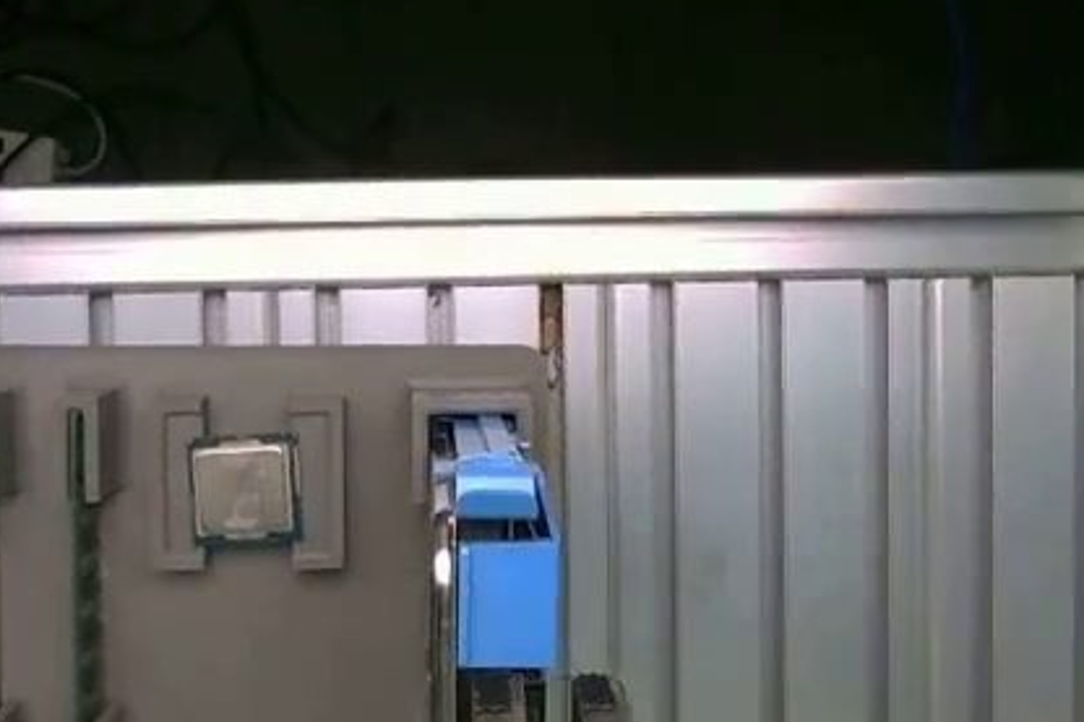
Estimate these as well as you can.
If a fog effect that thickens with distance were added to this image, which of the square processor chip at (246, 488) or the disk would stay more clearly visible?
(A) the disk
(B) the square processor chip
Answer:
A
If x increases rightward in the image, is the image x of the disk minus the image x of the square processor chip at (246, 488) negative or positive?
(A) positive
(B) negative
Answer:
A
Is it false or true that the disk lies on the side of the square processor chip at (246, 488) opposite the left?
(A) true
(B) false
Answer:
A
Suppose a radar at the camera lens pinged once. Would the echo off the square processor chip at (246, 488) arrive before the echo off the disk?
(A) yes
(B) no
Answer:
B
